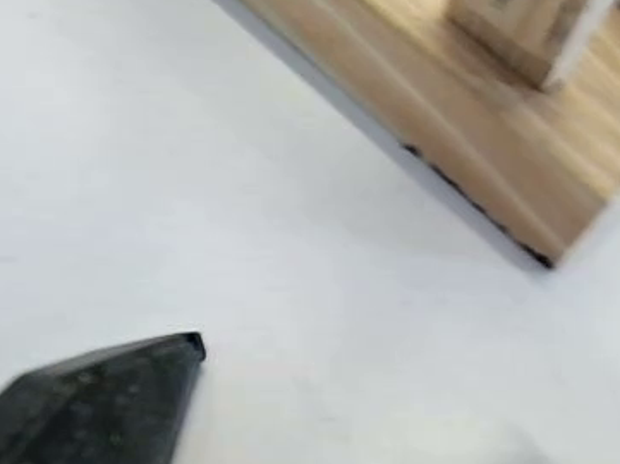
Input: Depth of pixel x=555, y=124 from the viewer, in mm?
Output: Along the camera's viewing axis, pixel x=555, y=124 is 133 millimetres out.
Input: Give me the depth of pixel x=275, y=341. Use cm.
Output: Pixel x=275, y=341 is at a depth of 10.6 centimetres.
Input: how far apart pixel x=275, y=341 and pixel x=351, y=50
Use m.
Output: Pixel x=275, y=341 and pixel x=351, y=50 are 0.091 metres apart.
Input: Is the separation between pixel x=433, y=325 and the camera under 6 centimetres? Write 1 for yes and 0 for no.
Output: 0
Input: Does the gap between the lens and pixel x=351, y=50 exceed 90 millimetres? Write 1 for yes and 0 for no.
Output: 1
